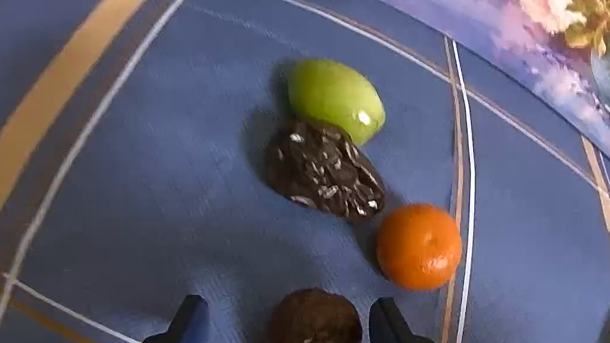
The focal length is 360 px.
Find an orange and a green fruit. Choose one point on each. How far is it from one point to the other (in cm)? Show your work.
Orange: at (420, 241), depth ≈ 13.9 cm
Green fruit: at (328, 91), depth ≈ 15.3 cm
Gap in the image plane ≈ 7.3 cm
Depth gap = 15.3 − 13.9 = 1.4 cm
Straight-line distance = √(gap in the image plane² + depth gap²) = √(7.3² + 1.4²) = 7.4 cm
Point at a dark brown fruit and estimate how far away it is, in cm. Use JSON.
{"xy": [315, 332], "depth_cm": 10.9}
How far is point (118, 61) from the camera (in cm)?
16.2
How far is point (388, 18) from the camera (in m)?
0.247
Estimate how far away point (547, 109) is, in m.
0.280
